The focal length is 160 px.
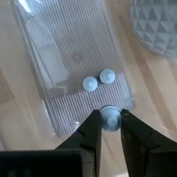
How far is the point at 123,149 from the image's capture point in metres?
0.090

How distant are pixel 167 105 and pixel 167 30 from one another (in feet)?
0.402

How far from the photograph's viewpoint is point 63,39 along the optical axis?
0.221 meters

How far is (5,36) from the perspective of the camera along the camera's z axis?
0.709 ft

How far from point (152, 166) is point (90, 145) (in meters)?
0.024

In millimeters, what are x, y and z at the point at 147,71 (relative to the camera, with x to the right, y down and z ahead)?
(87, -24, 230)

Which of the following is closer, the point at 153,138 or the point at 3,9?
the point at 153,138

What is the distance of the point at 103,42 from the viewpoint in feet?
0.735

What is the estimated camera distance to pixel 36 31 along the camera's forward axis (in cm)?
21.8

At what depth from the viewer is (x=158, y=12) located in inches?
5.85

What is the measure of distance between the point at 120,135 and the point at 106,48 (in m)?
0.127

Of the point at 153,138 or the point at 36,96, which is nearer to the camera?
the point at 153,138

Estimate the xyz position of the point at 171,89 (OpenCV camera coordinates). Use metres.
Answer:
(0.126, 0.001, 0.234)

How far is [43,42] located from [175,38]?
162 millimetres

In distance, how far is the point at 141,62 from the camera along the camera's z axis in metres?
0.229

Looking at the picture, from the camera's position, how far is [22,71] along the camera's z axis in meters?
0.220

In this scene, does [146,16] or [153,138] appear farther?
[146,16]

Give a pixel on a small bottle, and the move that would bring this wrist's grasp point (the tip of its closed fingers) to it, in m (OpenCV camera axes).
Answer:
(109, 117), offset (-0.003, 0.000, -0.007)
